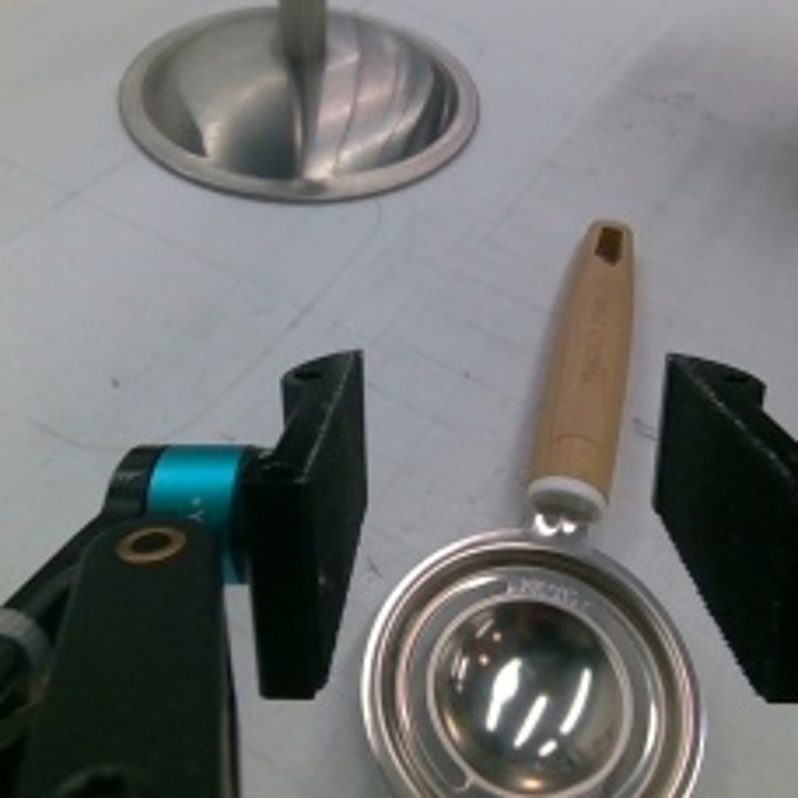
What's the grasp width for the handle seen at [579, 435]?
That'd be about 2.2 cm.
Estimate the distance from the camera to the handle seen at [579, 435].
About 20.1 cm from the camera.
